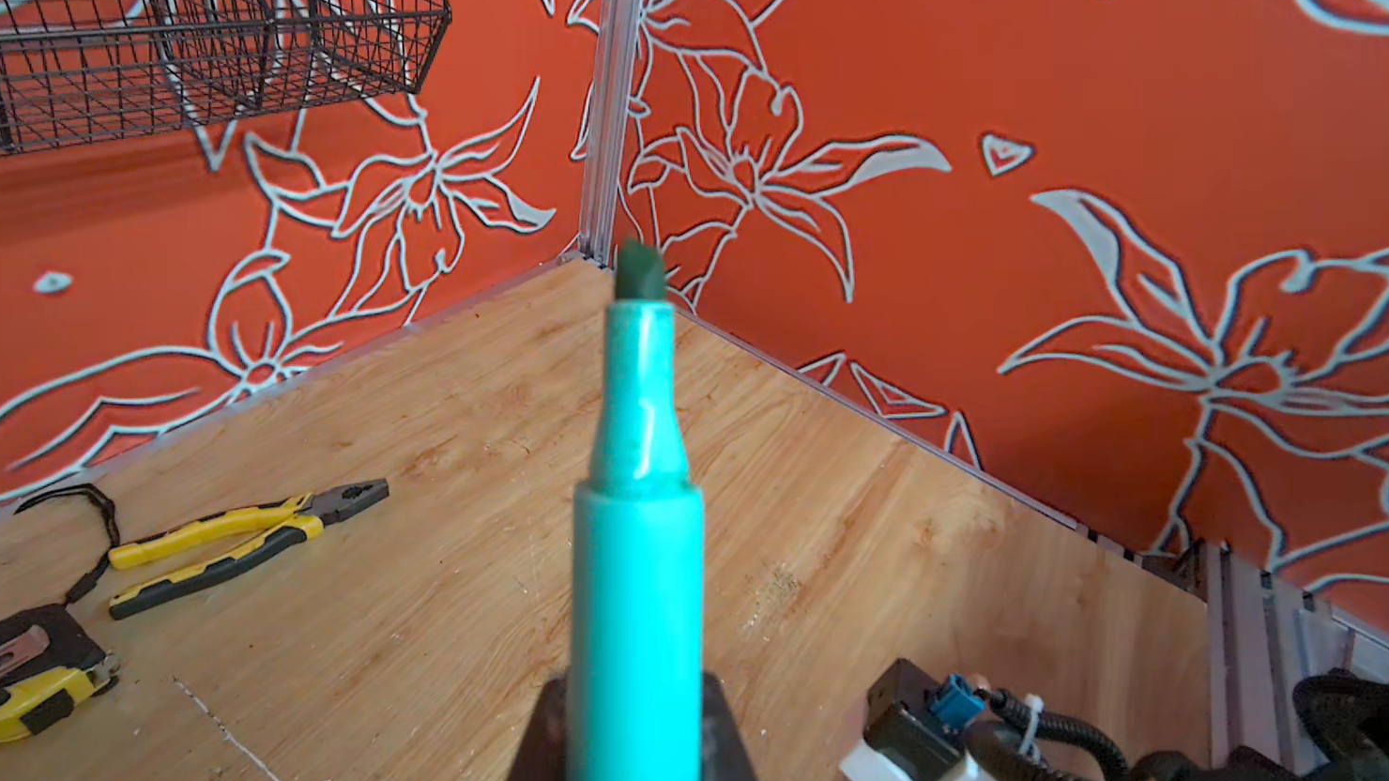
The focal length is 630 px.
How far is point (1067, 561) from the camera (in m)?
0.539
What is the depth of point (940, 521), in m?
0.557
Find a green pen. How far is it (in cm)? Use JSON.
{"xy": [636, 506], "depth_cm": 6.7}
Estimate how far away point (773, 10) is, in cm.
65.2
